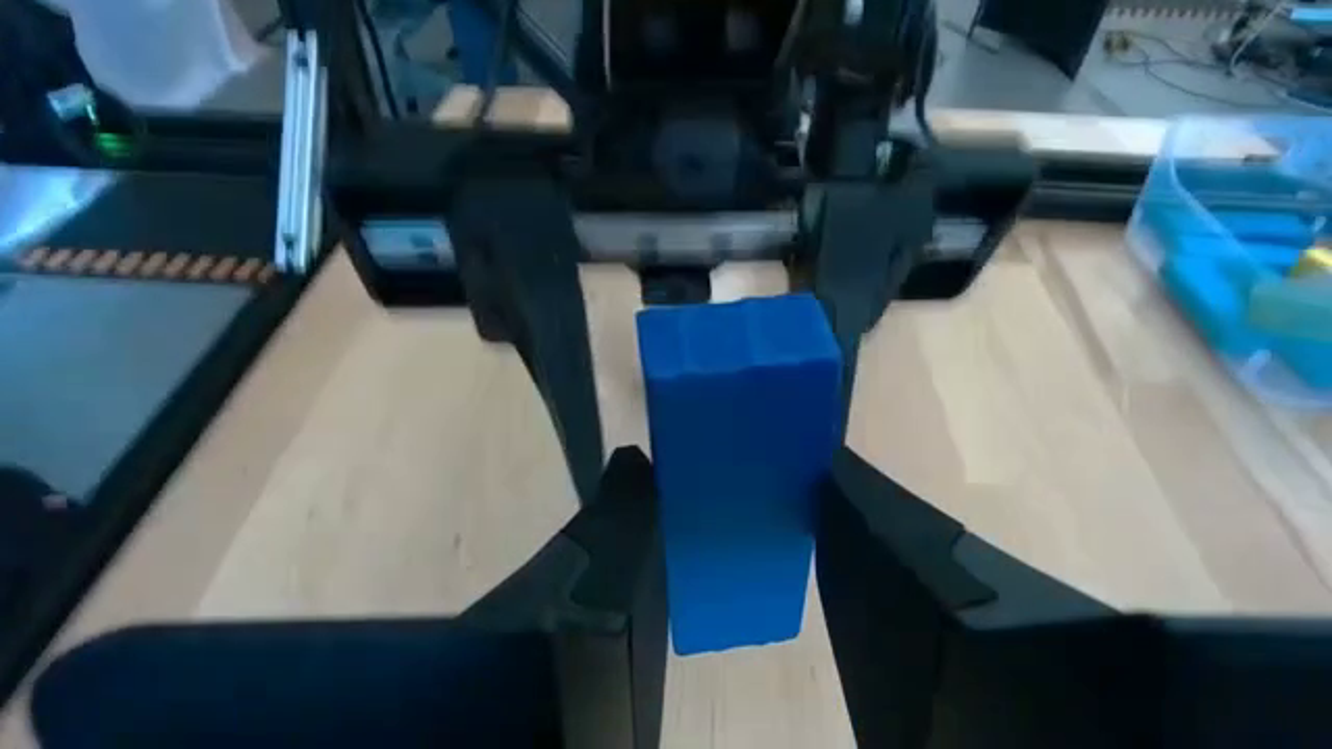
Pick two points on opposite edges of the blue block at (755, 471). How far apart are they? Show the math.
Actual size ~ 2.3 cm
Opposite edges: (659, 482), (828, 463)
Size in pixels = sqrt((828 - 659)**2 + (482 - 463)**2) = 170 px
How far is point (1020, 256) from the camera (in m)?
0.463
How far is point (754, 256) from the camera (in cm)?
19.0
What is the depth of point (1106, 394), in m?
0.369
